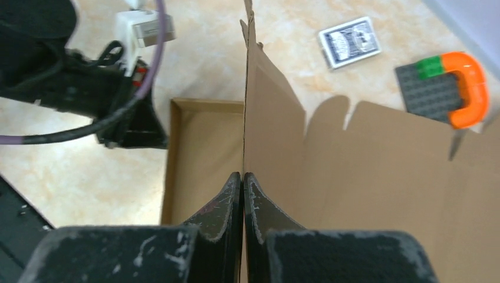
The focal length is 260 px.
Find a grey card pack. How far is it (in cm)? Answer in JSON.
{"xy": [349, 41], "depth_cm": 41.5}
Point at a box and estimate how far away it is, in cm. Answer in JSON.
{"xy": [367, 176], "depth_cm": 41.9}
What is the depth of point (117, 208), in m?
0.390
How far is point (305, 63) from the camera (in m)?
0.426
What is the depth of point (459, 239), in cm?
42.8
